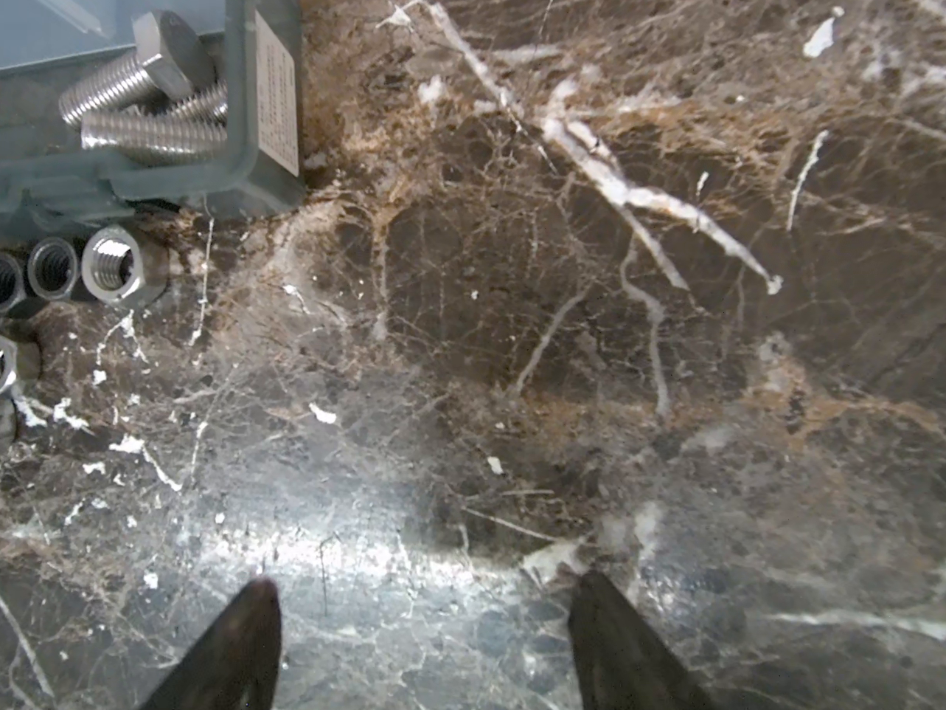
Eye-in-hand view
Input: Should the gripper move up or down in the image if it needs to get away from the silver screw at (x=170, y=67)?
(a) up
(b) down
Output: (b)
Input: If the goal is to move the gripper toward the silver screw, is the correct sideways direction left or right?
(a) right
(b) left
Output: (b)
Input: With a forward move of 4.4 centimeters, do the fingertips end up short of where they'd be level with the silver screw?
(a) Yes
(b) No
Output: (a)
